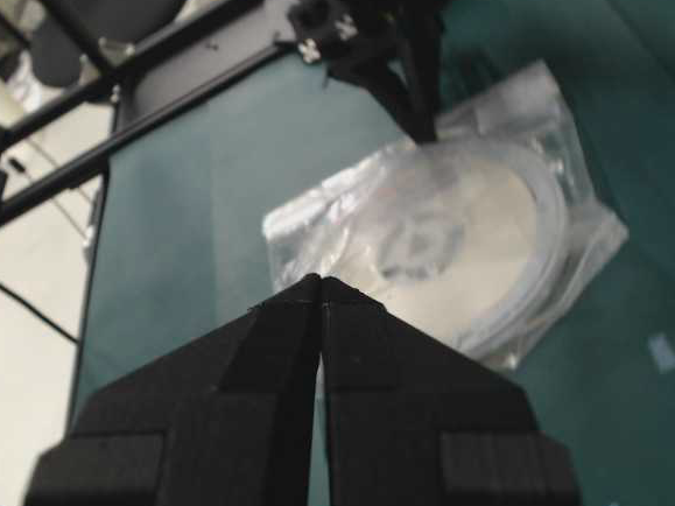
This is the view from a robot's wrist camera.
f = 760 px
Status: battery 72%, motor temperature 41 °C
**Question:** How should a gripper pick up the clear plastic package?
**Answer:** Pinch it gently by a loose edge of the plastic so the round item inside isn't squashed.

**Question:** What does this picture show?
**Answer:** A black gripper points at a clear plastic bag holding a round, pale item on a dark green surface, with a dark frame at the upper left.

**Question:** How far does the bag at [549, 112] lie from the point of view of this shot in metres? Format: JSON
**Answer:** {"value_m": 0.487}

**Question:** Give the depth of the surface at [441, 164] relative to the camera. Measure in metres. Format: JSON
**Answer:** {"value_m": 0.506}

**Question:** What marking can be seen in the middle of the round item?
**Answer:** There is a blurry grey, roughly ring-shaped marking on its pale surface.

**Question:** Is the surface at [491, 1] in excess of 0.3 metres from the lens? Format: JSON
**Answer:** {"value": true}

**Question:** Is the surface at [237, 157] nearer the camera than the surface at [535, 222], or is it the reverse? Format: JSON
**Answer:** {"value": "surface at [535, 222]"}

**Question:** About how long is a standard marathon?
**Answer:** A standard marathon is about 42.2 kilometres long.

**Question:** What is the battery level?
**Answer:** 72%

